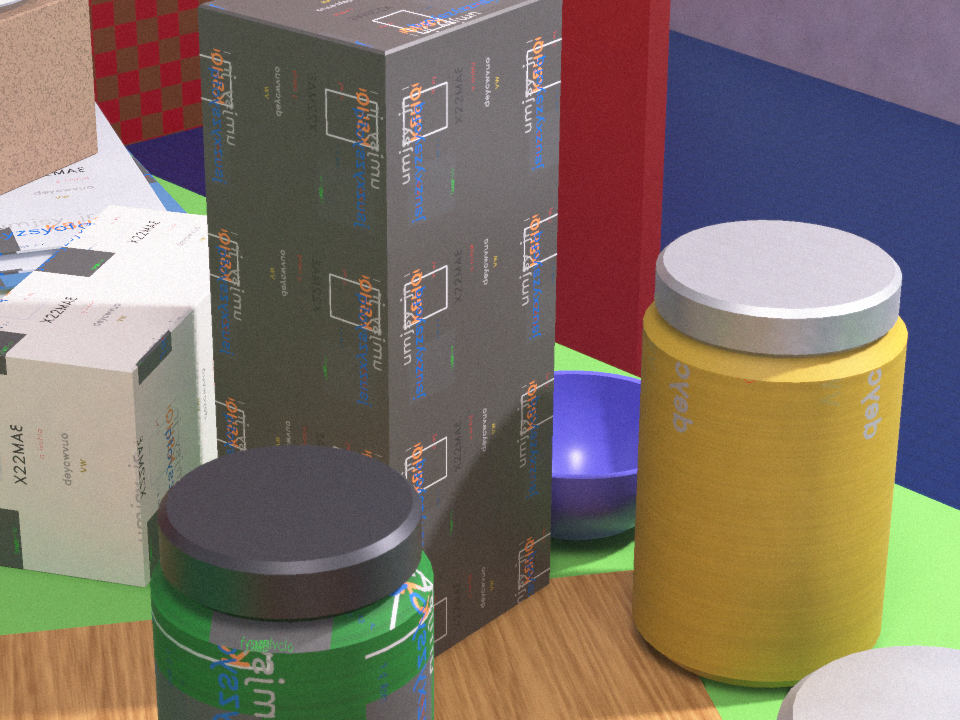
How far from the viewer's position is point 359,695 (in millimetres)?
524

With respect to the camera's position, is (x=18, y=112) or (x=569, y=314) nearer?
(x=18, y=112)

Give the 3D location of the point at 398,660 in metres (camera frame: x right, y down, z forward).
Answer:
(-0.018, 0.067, 0.529)

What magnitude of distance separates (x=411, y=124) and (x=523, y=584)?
0.576 ft

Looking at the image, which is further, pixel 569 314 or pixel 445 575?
pixel 569 314

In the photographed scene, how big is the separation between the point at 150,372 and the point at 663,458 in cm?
16.6

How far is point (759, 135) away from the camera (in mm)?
3650

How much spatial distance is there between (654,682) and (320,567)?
227mm

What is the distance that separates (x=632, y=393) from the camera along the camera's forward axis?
824 millimetres

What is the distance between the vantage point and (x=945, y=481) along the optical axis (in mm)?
2624

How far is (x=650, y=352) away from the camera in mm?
689

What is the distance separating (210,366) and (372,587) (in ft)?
0.946

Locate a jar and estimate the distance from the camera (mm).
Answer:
[293, 591], 511 mm

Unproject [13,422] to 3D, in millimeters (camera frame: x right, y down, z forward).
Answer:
(-146, 20, 749)

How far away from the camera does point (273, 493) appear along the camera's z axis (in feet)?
1.765

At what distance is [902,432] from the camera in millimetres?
2732

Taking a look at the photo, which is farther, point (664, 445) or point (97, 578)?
point (97, 578)

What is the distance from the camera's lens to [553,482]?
0.759 metres
